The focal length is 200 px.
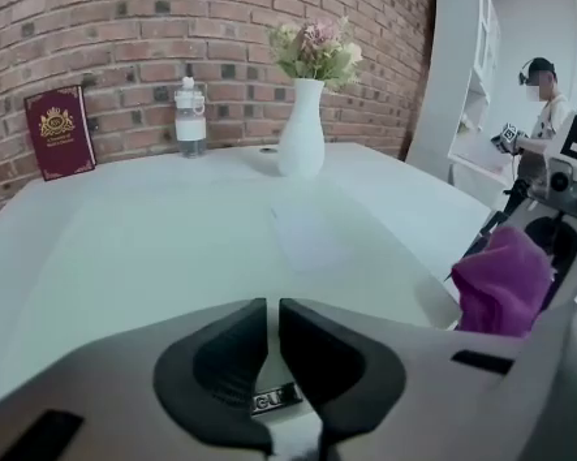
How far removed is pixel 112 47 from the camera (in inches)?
9.44

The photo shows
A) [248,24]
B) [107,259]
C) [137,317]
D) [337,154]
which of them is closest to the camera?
[137,317]

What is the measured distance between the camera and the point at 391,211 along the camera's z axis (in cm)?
36.0

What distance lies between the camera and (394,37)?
0.625 meters

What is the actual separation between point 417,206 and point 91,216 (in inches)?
24.57

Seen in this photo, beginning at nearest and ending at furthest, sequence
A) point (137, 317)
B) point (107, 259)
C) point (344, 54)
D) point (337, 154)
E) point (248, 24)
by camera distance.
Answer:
point (137, 317) → point (107, 259) → point (344, 54) → point (248, 24) → point (337, 154)

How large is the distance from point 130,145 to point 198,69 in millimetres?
286

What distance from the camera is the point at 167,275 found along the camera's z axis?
18.5 centimetres

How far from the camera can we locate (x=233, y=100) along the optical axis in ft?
1.644

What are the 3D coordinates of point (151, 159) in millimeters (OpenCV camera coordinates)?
(-372, -187, 439)

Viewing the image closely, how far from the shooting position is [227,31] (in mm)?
362

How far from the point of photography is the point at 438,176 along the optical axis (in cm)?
99.9

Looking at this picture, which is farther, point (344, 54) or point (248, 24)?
point (248, 24)

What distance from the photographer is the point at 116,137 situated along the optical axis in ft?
1.244

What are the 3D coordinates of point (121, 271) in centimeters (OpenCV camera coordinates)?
(-18.2, 5.1, 17.5)

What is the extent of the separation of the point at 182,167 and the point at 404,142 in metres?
1.335

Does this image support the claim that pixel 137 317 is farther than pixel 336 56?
No

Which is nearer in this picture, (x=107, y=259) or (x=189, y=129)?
(x=107, y=259)

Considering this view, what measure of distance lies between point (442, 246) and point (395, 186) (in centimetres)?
22.1

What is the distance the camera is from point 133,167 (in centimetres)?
39.0

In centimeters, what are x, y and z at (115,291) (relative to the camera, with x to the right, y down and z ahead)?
(-17.4, 6.8, 15.7)

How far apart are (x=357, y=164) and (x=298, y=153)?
0.918 feet

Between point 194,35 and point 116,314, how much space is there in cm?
62.3
